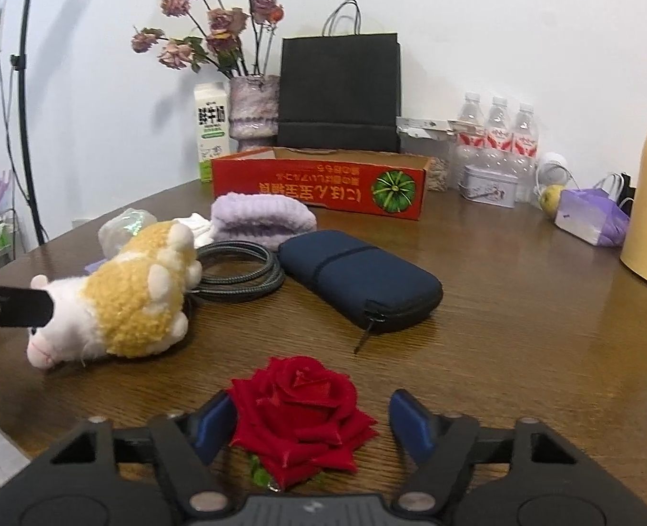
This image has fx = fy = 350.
farther item, the point at (413, 68) vs the point at (273, 262): point at (413, 68)
est. distance the point at (519, 322) to the point at (273, 262) (centimeters): 20
more distant: the point at (451, 434) or the point at (398, 249): point at (398, 249)
the point at (519, 322) depth estimate (centimeters): 24
viewer distance to the point at (348, 488) (centimeters): 11
the point at (451, 434)–the point at (348, 488) distance (centimeters): 6
distance from camera to the point at (44, 398) (centimeters): 15
